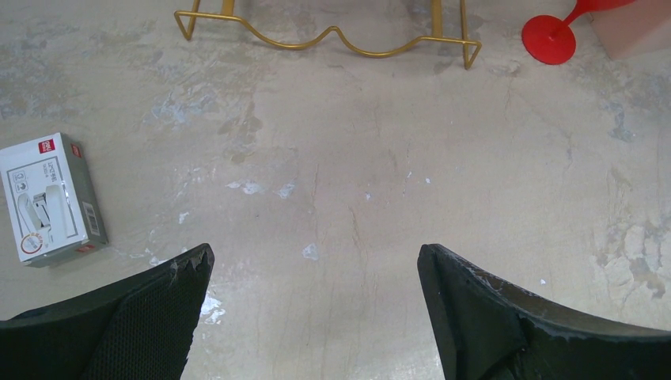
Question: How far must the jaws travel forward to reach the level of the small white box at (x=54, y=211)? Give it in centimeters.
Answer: 10.6

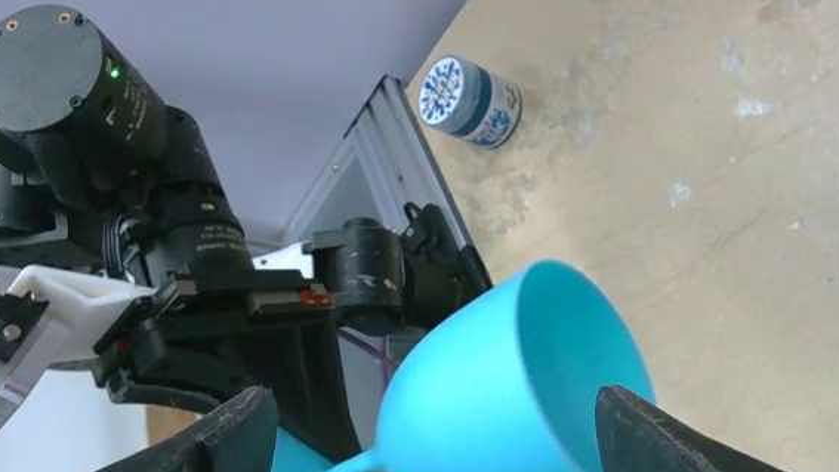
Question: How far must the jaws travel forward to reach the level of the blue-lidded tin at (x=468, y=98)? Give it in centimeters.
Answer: 41.0

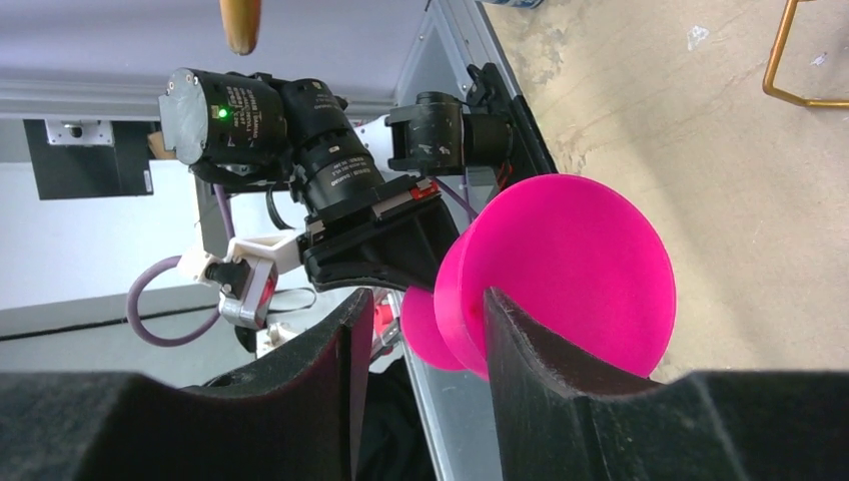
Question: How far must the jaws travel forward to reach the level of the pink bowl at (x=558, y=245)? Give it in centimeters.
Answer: 2.1

